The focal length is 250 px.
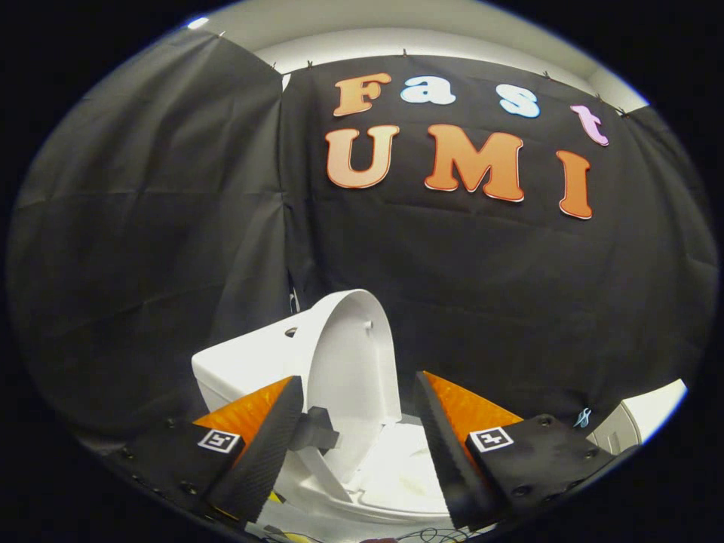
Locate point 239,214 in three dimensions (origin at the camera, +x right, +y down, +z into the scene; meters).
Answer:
(-0.552, -0.300, 0.995)

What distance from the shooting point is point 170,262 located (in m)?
0.733

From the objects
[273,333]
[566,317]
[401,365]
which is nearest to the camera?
[273,333]

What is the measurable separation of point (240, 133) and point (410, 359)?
59.98 inches

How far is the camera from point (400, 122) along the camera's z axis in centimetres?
97.2

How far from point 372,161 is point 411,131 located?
0.845ft

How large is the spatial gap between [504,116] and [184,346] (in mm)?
1826

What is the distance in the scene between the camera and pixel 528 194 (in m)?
0.819

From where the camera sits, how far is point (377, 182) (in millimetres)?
1064

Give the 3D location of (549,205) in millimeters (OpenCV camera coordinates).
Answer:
(788, -332, 788)

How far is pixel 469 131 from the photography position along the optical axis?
865mm

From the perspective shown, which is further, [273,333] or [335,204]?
[335,204]

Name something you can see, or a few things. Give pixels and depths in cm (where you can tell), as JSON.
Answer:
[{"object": "white tank", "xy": [242, 366], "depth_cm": 27.6}, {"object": "white toilet", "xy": [393, 483]}, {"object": "small dark block", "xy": [316, 433]}]

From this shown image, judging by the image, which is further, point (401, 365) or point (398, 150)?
point (401, 365)

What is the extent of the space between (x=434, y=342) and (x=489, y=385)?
39.4 centimetres

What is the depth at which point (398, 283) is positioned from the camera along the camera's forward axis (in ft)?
3.584

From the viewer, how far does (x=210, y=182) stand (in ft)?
2.780

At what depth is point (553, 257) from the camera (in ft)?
2.658
